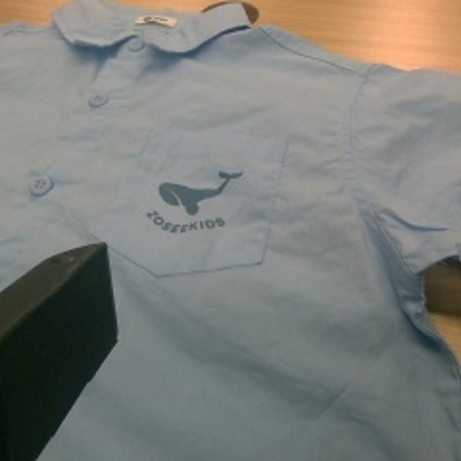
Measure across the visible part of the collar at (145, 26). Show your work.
True span ≈ 14.1 cm
Edges: (56, 24), (232, 29)
Span in the image = √((232 - 56)² + (29 - 24)²) = 176 px
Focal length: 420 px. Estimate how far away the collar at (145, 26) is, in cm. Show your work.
Distance from the camera = focal length × true span / span in the image = 420 × 14.1 / 176 = 33.6 cm
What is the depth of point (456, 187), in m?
0.222
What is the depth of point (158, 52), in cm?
31.0
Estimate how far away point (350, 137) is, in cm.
24.5
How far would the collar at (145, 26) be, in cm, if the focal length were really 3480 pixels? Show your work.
Distance from the camera = focal length × true span / span in the image = 3480 × 14.1 / 176 = 278.8 cm
